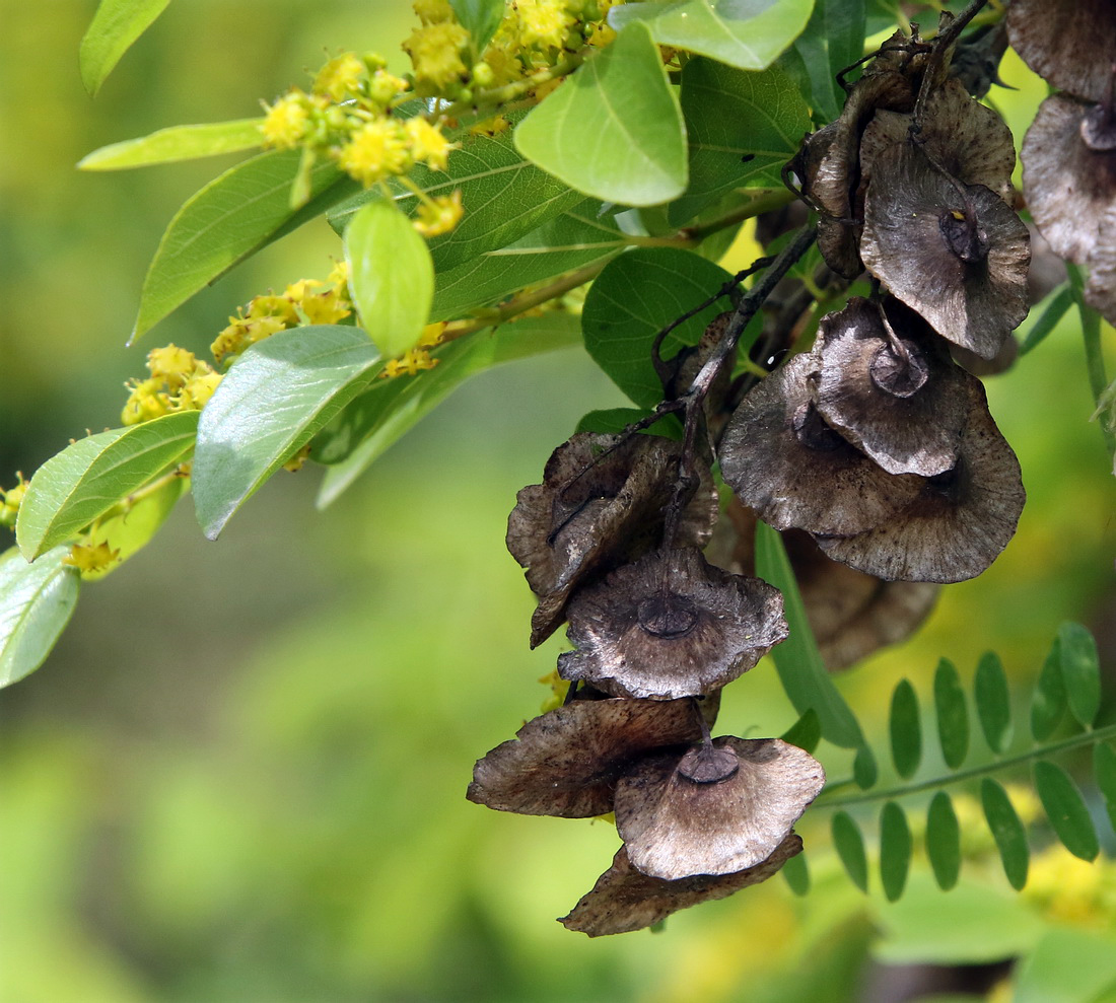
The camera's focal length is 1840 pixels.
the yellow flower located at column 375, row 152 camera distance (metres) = 0.155
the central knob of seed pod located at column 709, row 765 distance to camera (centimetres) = 16.5
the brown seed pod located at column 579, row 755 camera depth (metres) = 0.168
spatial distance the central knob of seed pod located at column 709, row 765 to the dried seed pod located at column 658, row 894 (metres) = 0.015
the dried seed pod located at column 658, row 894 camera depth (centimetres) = 17.1
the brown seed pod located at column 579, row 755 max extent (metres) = 0.024
